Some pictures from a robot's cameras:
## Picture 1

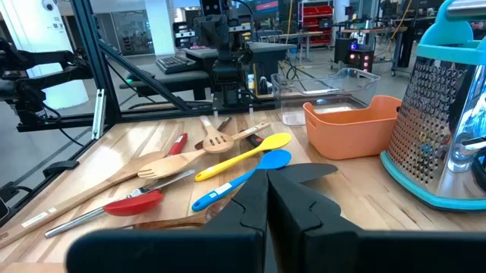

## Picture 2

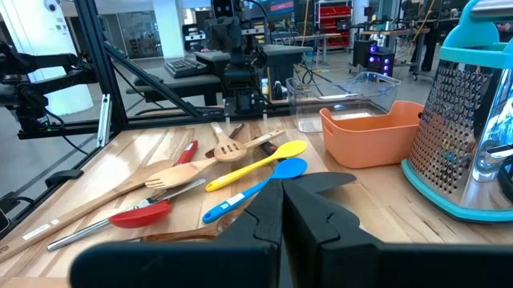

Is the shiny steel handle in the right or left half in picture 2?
Left.

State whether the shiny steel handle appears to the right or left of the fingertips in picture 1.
Left.

